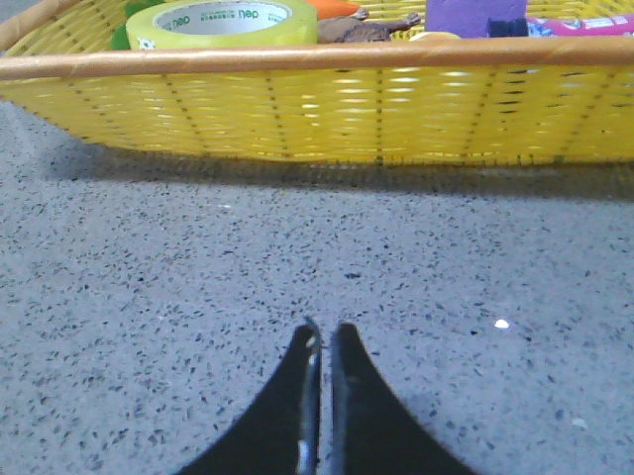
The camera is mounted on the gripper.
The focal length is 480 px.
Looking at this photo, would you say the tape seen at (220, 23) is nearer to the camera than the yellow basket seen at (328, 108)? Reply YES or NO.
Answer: NO
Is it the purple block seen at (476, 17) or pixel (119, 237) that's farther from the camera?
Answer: The purple block seen at (476, 17)
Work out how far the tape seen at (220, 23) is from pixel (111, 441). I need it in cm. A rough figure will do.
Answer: 27 cm
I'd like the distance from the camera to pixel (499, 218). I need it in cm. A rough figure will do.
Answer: 22 cm
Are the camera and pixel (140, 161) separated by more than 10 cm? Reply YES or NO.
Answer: YES
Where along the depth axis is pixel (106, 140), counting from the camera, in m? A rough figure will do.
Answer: 0.26 m
